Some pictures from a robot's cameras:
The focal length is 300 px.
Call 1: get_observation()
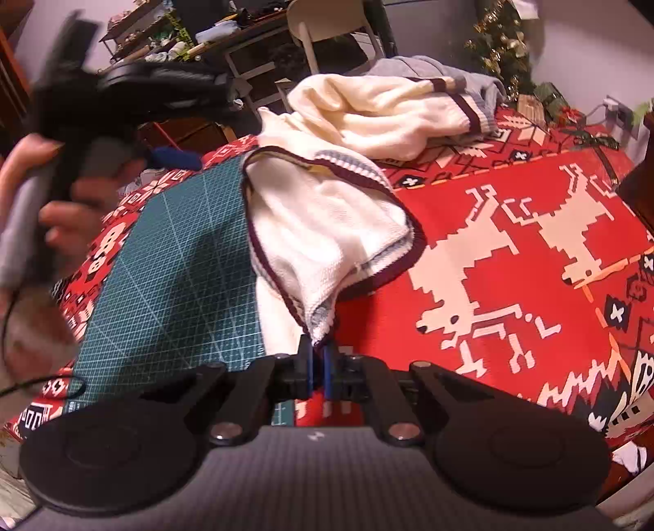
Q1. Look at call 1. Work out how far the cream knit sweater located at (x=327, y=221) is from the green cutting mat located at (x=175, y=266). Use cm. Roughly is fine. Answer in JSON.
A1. {"answer_cm": 22}

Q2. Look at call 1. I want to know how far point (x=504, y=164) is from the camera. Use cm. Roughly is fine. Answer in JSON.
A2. {"answer_cm": 24}

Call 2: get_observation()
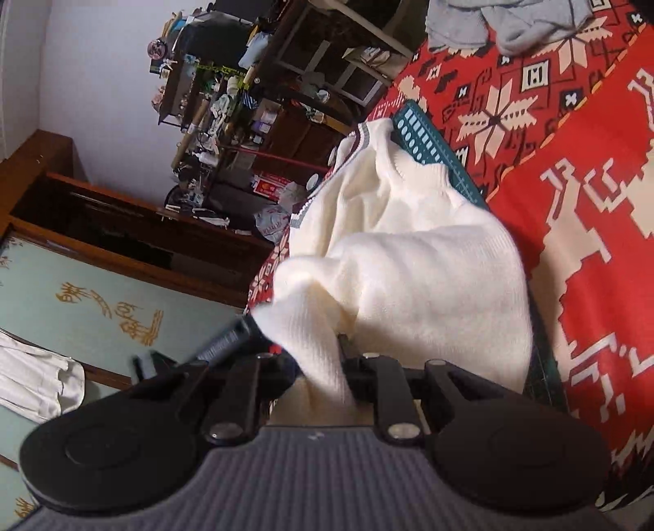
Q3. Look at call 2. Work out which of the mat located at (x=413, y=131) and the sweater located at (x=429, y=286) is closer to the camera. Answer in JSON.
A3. {"answer": "sweater"}

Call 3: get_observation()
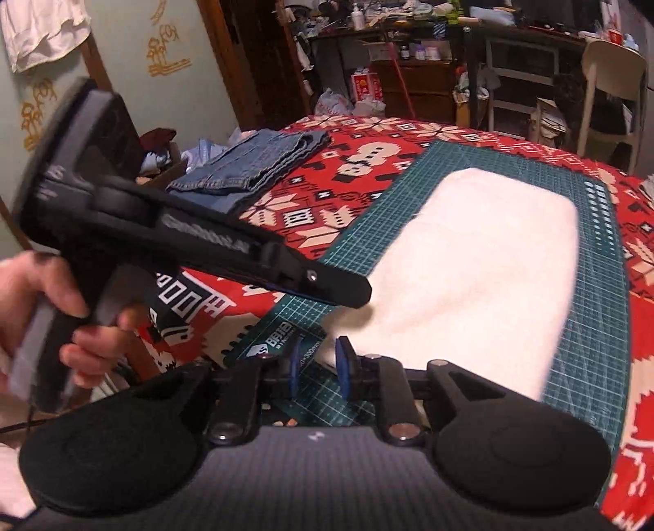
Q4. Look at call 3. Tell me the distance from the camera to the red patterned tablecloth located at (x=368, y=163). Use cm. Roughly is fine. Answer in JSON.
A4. {"answer_cm": 41}

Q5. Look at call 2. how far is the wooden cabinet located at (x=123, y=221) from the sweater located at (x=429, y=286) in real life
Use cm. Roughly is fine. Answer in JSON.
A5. {"answer_cm": 307}

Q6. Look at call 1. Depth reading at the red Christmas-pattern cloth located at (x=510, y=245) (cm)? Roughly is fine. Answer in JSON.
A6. {"answer_cm": 19}

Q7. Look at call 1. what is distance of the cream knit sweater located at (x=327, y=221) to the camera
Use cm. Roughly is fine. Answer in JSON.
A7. {"answer_cm": 18}

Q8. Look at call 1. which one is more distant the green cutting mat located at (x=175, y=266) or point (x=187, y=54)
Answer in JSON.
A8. {"answer": "point (x=187, y=54)"}

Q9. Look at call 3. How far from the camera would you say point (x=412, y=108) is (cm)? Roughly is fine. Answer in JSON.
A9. {"answer_cm": 154}

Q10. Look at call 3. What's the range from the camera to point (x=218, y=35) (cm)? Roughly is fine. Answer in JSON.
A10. {"answer_cm": 127}

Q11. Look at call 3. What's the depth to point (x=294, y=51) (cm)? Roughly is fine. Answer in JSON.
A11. {"answer_cm": 161}

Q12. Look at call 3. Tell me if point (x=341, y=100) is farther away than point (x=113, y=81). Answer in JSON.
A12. {"answer": true}

